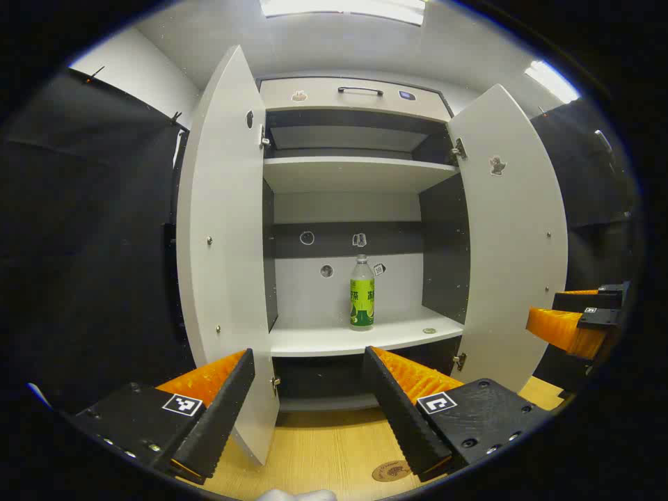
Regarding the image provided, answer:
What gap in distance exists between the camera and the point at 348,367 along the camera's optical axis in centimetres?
59.9

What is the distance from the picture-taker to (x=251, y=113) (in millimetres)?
285

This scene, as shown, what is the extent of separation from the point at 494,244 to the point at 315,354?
0.43 m

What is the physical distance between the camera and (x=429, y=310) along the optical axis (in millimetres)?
632

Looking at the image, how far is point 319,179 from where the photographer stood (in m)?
0.54

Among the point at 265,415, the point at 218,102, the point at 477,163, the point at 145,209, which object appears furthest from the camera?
the point at 145,209

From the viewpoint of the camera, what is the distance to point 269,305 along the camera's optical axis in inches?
20.05

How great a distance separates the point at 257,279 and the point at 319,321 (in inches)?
12.96

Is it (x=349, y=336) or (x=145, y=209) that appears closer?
(x=349, y=336)

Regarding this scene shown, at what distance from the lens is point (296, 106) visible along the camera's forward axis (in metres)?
0.40

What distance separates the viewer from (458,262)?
50.4 centimetres

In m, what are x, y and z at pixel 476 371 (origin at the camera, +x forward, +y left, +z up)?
(0.348, -0.331, -0.299)

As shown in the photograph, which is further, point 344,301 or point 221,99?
point 344,301

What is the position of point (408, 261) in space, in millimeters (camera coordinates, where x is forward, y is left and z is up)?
(700, -246, -42)

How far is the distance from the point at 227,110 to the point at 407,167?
40.5cm

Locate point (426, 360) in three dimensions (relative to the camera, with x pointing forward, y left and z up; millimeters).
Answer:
(584, -306, -388)

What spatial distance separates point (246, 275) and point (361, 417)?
0.58 m

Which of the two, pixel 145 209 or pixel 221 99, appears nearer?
pixel 221 99

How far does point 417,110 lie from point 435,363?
782mm

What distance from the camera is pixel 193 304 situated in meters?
0.14

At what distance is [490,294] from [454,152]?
0.38 m

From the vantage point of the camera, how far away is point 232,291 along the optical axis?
225mm

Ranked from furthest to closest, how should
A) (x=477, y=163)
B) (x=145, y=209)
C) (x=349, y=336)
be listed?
(x=145, y=209) → (x=349, y=336) → (x=477, y=163)
